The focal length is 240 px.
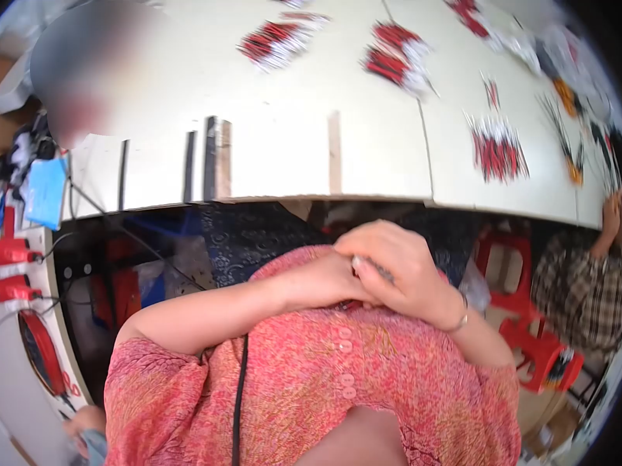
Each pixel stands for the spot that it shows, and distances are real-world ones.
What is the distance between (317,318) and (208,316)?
11.8cm

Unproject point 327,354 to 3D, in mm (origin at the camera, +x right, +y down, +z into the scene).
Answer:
(18, 110, 198)

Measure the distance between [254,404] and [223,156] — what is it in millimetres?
270

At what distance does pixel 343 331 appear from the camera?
213 millimetres

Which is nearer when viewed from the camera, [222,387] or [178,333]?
[222,387]

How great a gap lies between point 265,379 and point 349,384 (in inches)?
2.95

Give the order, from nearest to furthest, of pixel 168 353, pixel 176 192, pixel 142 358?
pixel 142 358, pixel 168 353, pixel 176 192

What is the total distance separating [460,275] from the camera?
1.407ft

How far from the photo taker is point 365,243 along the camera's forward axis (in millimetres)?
221

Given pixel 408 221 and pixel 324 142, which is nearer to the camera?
pixel 324 142

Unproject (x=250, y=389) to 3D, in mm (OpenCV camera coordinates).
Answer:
(-51, 141, 176)

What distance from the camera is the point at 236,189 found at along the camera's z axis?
0.874 ft

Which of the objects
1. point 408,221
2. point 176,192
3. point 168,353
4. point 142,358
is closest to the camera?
point 142,358

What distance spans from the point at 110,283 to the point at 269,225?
0.887 metres

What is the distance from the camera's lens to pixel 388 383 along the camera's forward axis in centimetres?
18.0

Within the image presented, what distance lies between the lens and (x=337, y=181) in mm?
260

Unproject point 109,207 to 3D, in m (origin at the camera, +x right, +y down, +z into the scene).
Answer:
(-0.311, -0.047, 0.273)

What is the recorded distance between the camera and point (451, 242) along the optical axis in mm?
416

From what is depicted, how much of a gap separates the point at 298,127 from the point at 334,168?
0.066 m

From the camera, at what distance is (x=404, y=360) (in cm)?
19.1

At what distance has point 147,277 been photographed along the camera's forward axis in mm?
837

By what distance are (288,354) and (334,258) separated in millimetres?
112
